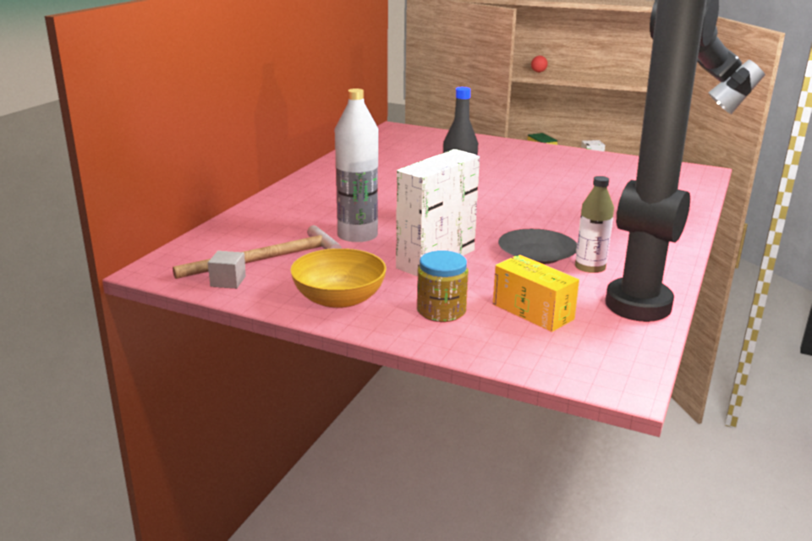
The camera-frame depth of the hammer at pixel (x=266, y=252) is 5.3 feet.
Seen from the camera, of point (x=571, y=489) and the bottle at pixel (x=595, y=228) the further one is point (x=571, y=489).
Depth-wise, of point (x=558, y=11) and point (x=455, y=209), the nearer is point (x=455, y=209).
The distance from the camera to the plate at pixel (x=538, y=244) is 5.6 feet.
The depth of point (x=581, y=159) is 7.3 feet.
